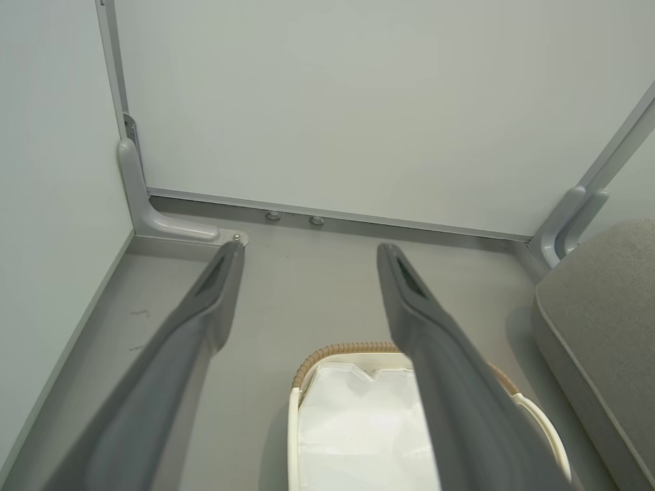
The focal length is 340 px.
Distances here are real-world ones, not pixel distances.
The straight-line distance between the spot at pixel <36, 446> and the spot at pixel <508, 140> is 0.935 m.
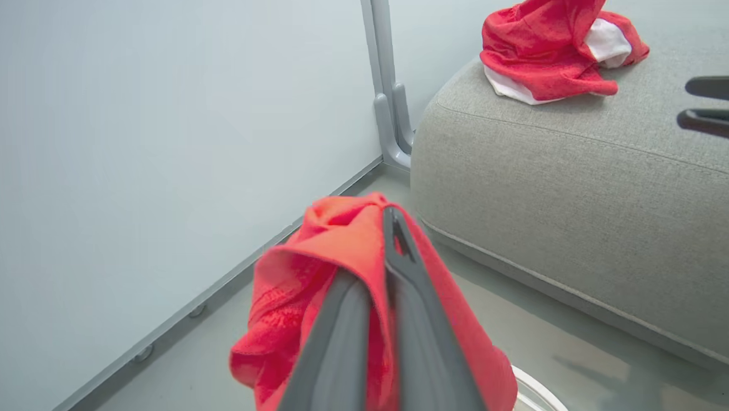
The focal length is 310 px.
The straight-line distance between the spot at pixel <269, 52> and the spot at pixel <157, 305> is 0.466 m.
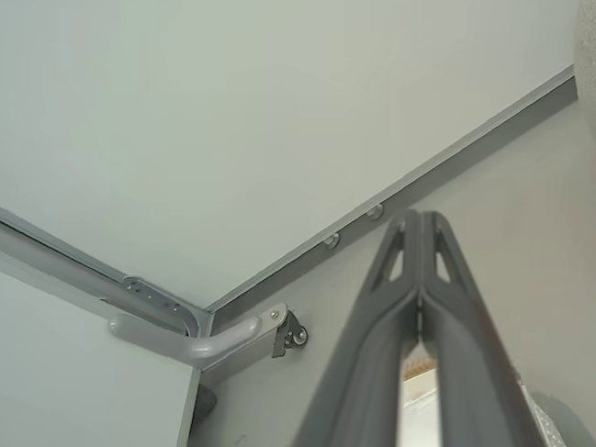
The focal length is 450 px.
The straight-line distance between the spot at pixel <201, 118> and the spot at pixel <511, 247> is 0.494 m.
